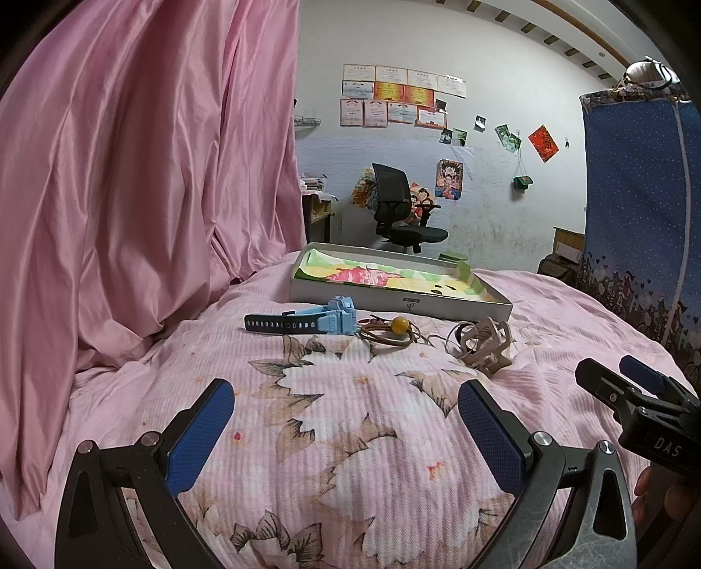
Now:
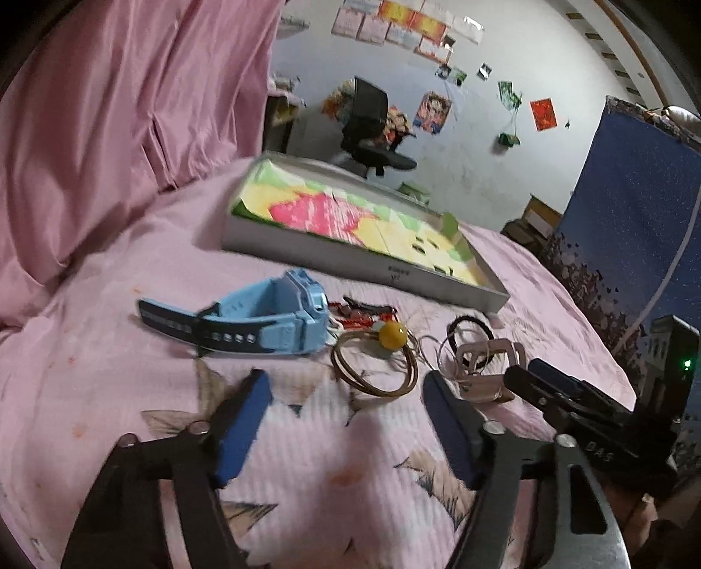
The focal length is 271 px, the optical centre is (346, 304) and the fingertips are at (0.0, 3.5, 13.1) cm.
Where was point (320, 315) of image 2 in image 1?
[350, 310]
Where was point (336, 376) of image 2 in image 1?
[361, 337]
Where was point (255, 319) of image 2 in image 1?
[314, 313]
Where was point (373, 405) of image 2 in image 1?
[384, 352]
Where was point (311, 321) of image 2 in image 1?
[345, 313]
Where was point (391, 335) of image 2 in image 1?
[398, 324]
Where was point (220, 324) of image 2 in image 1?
[295, 317]
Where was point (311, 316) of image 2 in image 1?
[345, 311]
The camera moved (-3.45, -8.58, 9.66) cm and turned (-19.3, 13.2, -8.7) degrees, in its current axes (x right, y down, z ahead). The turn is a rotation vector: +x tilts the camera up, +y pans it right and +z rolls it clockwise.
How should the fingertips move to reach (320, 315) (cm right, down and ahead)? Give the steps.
Same point in image 1: (350, 310)
Lens distortion: small
Without the rotation = (350, 310) rotated by (19.3, -13.2, 8.7) degrees = (291, 210)
Disparity in y = 210 - 315 = -105 px
Pixels from centre = 210 - 304 = -94 px
Depth = (focal length · move down - pixels from centre · move ahead) / disparity = (271 · (-8.58) - (-94) · 9.66) / (-105) = (-2325.18 - (-908.04)) / (-105) = -1417.14 / (-105) = 13.5 cm
Right of the camera = (x - centre x) · depth / focal length = (320 - 346) · 13.5 / 271 = -1.3 cm
Down from the camera = (y - centre y) · depth / focal length = (315 - 304) · 13.5 / 271 = 0.5 cm
From the fingertips = (right, down, depth) - fingertips = (-1.3, 0.5, 13.5) - (0.0, 3.5, 13.1) = (-1.3, -3.0, 0.4) cm
If I closed now, would that point be between the fingertips? no
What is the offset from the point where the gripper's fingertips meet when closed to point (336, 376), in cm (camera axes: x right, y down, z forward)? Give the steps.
Same point in image 1: (361, 337)
Lens distortion: small
Without the rotation = (361, 337) rotated by (19.3, -13.2, 8.7) degrees = (299, 241)
Disparity in y = 241 - 376 = -135 px
Pixels from centre = 241 - 304 = -63 px
Depth = (focal length · move down - pixels from centre · move ahead) / disparity = (271 · (-8.58) - (-63) · 9.66) / (-135) = (-2325.18 - (-608.58)) / (-135) = -1716.6 / (-135) = 12.7 cm
Right of the camera = (x - centre x) · depth / focal length = (336 - 346) · 12.7 / 271 = -0.5 cm
Down from the camera = (y - centre y) · depth / focal length = (376 - 304) · 12.7 / 271 = 3.4 cm
From the fingertips = (right, down, depth) - fingertips = (-0.5, 3.4, 12.7) - (0.0, 3.5, 13.1) = (-0.5, -0.1, -0.4) cm
If I closed now, would that point be between the fingertips? yes
